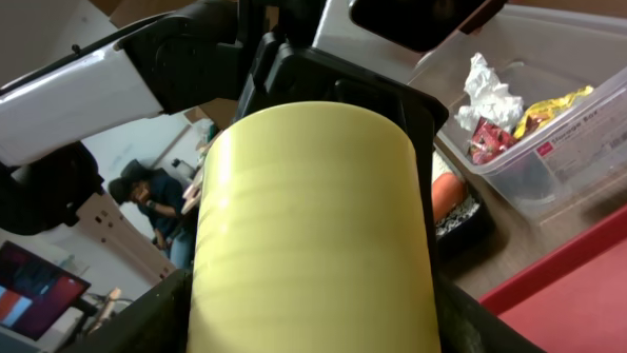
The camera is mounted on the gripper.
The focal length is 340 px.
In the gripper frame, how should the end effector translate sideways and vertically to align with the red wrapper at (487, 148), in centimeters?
22.1 centimeters to the right and 8.7 centimeters down.
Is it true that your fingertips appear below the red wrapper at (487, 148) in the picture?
Yes.
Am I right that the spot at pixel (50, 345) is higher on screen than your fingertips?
No.
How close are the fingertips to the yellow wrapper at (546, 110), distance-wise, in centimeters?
40.2 centimeters.
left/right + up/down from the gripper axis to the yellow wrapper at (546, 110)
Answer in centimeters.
26.5 centimeters to the right and 3.3 centimeters down.
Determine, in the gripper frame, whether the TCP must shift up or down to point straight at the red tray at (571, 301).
Down.
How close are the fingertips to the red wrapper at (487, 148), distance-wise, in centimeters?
39.9 centimeters.
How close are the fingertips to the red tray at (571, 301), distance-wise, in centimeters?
29.6 centimeters.
